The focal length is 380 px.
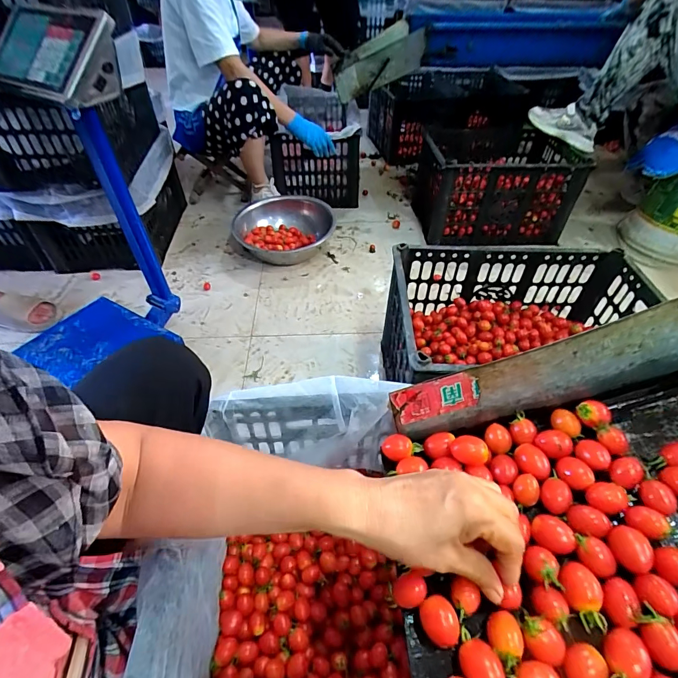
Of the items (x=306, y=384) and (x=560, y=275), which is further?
(x=560, y=275)

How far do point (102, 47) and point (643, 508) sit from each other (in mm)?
814

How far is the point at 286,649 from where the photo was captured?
0.51 m

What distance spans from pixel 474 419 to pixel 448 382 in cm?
5.6

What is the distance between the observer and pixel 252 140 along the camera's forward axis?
1096 mm

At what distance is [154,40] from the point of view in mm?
1780

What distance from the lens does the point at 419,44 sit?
122.4 cm

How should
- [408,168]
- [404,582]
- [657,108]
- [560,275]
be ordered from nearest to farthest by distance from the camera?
[404,582] < [560,275] < [657,108] < [408,168]

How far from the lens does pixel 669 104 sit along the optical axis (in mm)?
1159

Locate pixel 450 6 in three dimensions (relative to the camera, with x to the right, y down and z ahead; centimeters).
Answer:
(45.6, -135.7, 155.4)

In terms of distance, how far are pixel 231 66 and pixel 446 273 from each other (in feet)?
2.55

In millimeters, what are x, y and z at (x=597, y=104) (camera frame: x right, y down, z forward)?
(758, -689, 1119)

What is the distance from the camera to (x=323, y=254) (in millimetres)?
1185

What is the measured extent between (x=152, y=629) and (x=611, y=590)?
0.39 metres

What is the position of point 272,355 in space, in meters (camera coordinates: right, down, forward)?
(-0.164, 0.042, 0.942)

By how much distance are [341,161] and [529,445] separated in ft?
3.90

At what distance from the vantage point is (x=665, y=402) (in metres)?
0.35

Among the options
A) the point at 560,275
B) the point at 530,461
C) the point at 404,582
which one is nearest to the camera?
the point at 404,582

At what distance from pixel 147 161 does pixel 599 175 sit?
1.97m

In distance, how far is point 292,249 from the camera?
1.11 metres

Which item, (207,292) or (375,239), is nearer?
(207,292)

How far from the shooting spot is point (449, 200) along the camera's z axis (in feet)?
3.79
